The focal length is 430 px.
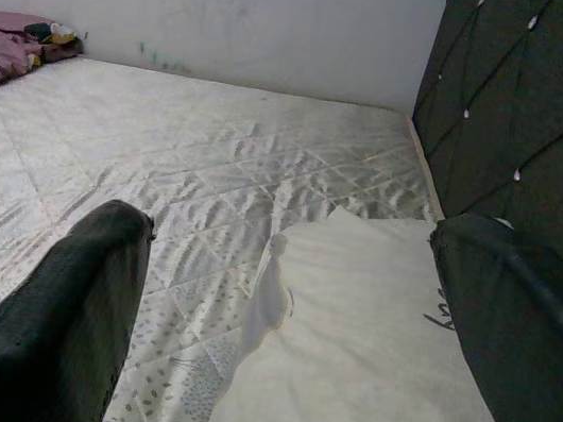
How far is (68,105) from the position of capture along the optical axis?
102.9cm

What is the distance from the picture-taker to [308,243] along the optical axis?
1.696 feet

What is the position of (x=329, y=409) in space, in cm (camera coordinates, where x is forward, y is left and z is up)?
(31.0, -3.4, -14.0)

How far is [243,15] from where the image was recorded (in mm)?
1211

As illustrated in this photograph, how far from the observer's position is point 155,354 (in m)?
0.508

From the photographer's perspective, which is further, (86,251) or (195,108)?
(195,108)

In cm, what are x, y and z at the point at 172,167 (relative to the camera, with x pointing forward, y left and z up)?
(86.0, 21.9, 8.7)

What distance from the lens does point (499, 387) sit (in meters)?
0.080

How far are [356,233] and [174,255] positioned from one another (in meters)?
0.286

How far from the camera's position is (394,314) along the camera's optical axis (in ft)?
1.251

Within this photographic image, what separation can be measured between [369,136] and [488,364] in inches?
41.36

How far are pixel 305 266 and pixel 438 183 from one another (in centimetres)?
53.9

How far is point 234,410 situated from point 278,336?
0.071 m

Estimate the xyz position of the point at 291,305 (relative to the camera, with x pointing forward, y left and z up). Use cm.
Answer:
(41.3, -0.9, -8.9)

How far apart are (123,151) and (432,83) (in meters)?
0.758

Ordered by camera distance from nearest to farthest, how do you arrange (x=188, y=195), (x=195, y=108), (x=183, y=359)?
(x=183, y=359), (x=188, y=195), (x=195, y=108)

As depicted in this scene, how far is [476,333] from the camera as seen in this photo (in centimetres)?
8.8

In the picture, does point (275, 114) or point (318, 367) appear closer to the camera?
point (318, 367)

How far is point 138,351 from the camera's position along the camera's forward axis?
507 mm

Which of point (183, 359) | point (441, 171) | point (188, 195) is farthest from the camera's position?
point (441, 171)

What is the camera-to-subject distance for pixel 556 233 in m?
0.494

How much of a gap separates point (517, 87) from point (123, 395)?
65.8 cm

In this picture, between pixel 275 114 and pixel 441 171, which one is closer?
pixel 441 171
